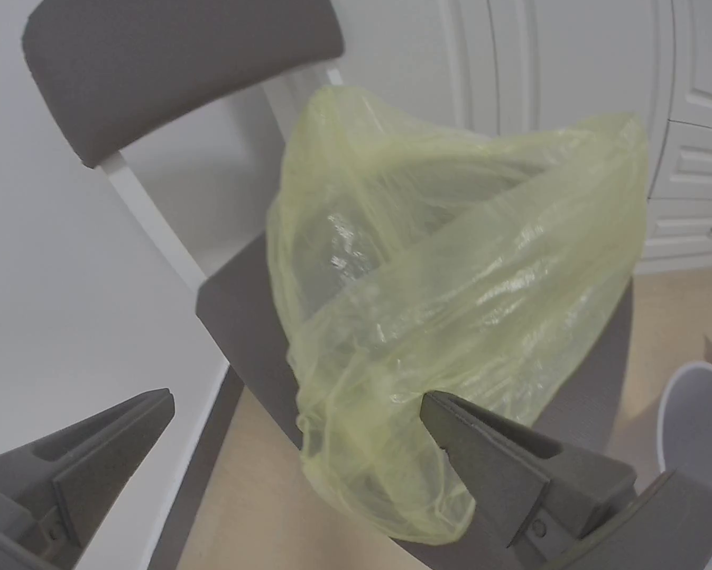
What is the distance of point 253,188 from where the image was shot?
687 millimetres

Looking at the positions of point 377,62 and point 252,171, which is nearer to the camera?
point 377,62

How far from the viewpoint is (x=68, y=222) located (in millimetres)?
250

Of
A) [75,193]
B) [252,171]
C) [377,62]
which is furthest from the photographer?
[252,171]

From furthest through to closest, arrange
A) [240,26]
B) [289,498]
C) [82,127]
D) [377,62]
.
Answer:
[289,498] → [377,62] → [240,26] → [82,127]

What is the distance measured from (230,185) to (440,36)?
21.61 inches

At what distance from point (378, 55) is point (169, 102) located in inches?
13.10

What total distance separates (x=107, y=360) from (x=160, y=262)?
20.1cm

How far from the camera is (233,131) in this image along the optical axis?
58.4 cm

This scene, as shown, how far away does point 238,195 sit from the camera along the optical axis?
2.080 feet

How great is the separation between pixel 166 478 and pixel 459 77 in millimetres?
905

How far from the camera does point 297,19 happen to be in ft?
0.802

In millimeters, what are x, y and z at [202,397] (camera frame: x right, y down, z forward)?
(-332, 261, 533)

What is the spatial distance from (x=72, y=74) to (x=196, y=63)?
11.9cm

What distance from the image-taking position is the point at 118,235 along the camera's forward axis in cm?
33.6

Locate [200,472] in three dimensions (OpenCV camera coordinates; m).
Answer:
(-0.326, 0.437, 0.488)

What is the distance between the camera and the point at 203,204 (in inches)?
20.80

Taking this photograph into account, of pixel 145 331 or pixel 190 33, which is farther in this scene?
pixel 145 331

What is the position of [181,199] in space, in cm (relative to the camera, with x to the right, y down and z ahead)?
(-35.0, -17.3, 46.6)

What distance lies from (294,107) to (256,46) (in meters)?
0.212

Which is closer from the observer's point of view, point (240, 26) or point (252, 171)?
point (240, 26)

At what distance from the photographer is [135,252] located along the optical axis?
37.3 cm

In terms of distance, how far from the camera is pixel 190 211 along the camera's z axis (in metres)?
0.493
